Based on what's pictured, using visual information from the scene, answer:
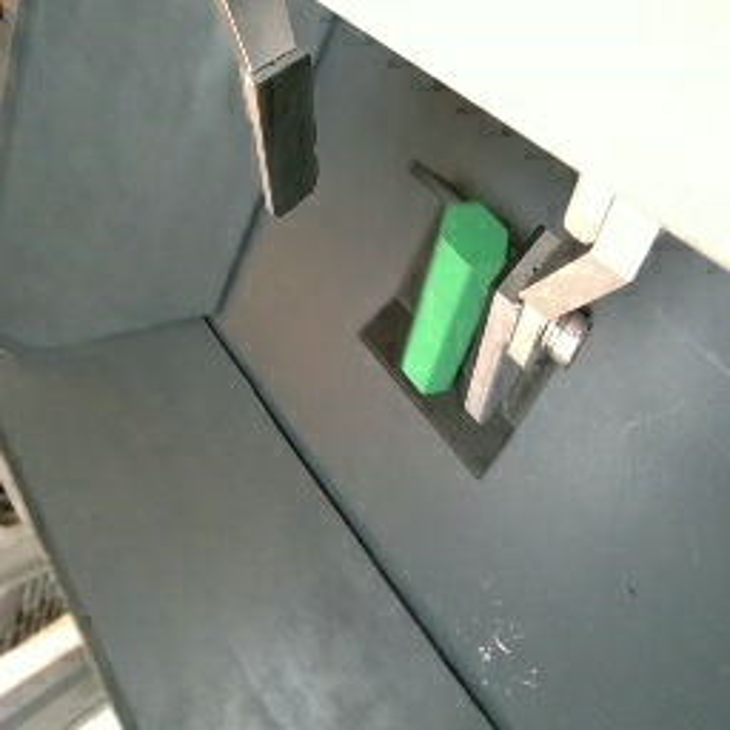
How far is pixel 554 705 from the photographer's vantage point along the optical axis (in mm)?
322

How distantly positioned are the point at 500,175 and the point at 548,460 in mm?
155

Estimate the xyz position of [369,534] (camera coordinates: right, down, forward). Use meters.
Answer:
(0.011, 0.113, 0.393)

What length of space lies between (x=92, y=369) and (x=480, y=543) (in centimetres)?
39.4

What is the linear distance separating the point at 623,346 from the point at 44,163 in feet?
1.555

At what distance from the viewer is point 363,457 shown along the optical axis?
39.0 cm

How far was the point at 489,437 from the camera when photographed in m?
0.311

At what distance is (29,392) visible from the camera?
1.446 feet

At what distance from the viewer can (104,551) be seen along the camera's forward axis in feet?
1.264

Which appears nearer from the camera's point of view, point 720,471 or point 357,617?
point 720,471

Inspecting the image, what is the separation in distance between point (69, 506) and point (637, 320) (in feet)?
1.538

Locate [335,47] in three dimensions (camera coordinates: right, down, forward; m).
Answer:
(-0.018, -0.202, 0.374)

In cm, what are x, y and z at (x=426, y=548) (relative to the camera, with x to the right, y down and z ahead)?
(5.7, 11.4, 36.6)

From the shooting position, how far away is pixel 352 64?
0.367 meters

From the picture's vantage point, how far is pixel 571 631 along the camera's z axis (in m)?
0.312

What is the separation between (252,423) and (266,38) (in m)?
0.326

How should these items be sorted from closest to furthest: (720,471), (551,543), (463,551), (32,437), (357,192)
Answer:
(720,471), (551,543), (463,551), (357,192), (32,437)

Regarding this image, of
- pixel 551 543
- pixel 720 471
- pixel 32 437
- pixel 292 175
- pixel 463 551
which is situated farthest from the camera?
pixel 32 437

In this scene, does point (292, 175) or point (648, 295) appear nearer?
point (292, 175)

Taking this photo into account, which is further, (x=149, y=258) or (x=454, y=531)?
(x=149, y=258)

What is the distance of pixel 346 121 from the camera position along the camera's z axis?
1.225ft

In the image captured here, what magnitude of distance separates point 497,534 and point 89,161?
41.7 centimetres

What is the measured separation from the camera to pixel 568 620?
31.3cm
